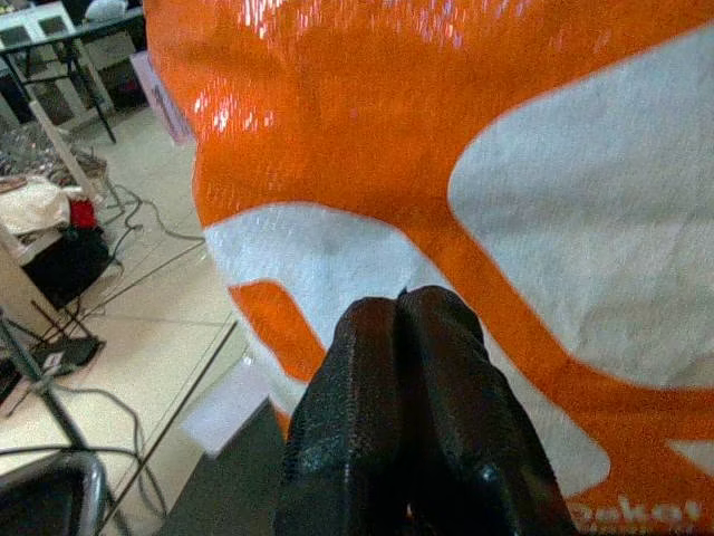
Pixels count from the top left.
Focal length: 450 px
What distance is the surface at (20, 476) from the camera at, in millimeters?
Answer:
roughly 552 millimeters
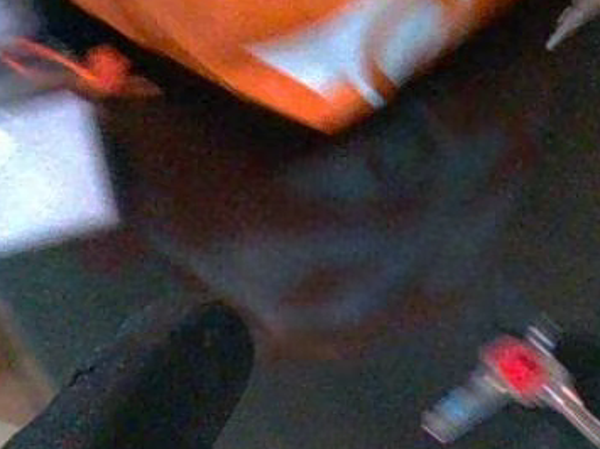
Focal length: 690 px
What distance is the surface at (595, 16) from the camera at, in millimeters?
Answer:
roughly 344 millimeters
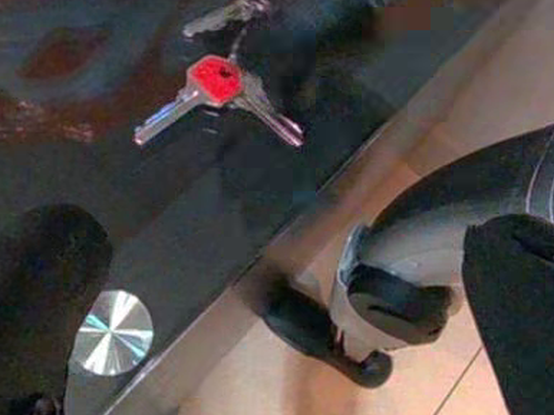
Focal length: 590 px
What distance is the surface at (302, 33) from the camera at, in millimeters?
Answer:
roughly 228 millimeters
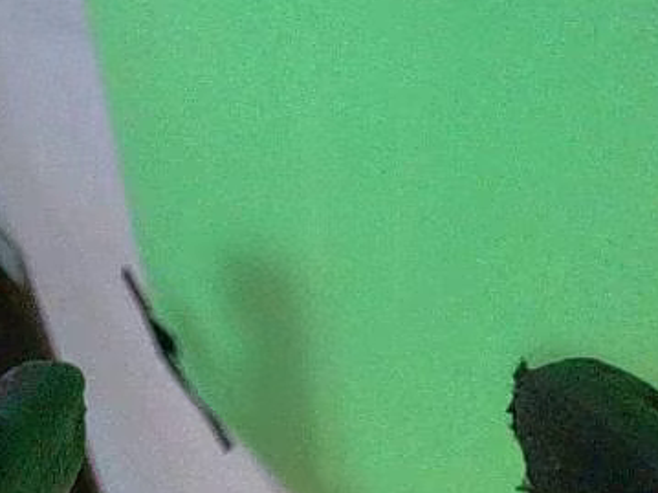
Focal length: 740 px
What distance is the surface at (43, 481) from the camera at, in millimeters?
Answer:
roughly 78 millimeters
